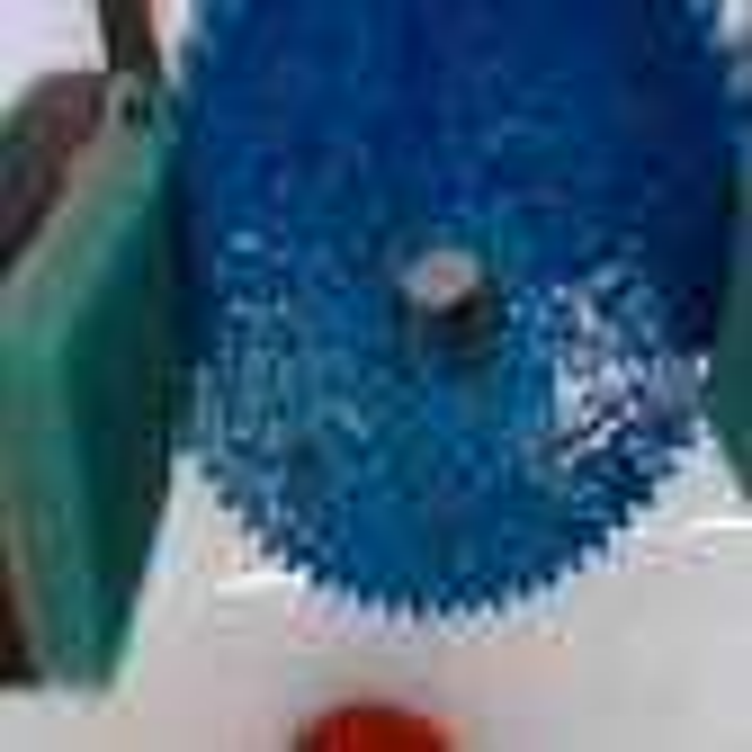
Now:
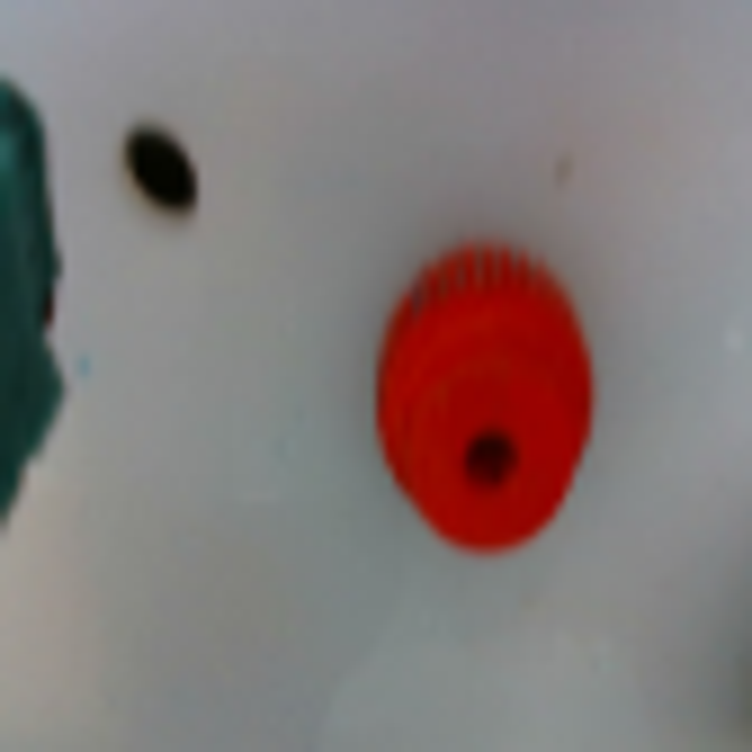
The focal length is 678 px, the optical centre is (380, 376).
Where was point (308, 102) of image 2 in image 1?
out of view
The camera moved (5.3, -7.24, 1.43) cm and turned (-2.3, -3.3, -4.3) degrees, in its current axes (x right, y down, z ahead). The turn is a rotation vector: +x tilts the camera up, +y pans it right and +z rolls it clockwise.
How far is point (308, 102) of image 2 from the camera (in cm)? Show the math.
Match in image 1: out of view, so can't triangulate
Depth: about 21.7 cm
